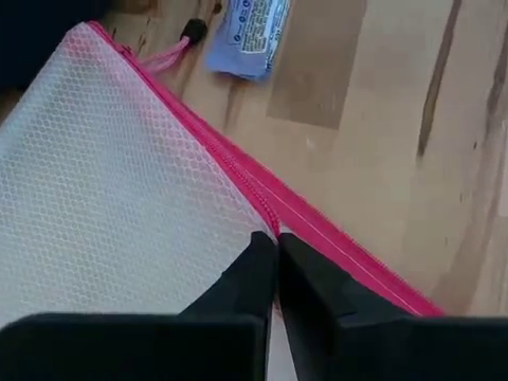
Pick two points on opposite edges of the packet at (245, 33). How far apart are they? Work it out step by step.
Real size ≈ 4.2 cm
Opposite edges: (219, 26), (277, 43)
Size in the image = √((277 − 219)² + (43 − 26)²) = 60 px
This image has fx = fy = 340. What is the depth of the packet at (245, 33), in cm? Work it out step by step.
Distance = focal length × real size / size in the image = 340 × 4.2 / 60 = 23.8 cm
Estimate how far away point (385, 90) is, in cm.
22.1
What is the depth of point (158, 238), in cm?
19.6
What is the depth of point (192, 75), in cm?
23.9
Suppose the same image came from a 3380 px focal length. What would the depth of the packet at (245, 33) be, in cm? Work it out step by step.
Distance = focal length × real size / size in the image = 3380 × 4.2 / 60 = 236.6 cm
